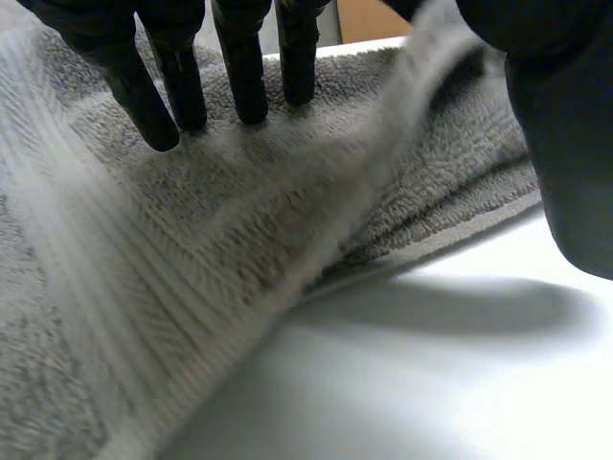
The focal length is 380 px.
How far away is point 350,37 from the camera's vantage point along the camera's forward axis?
4.173 feet
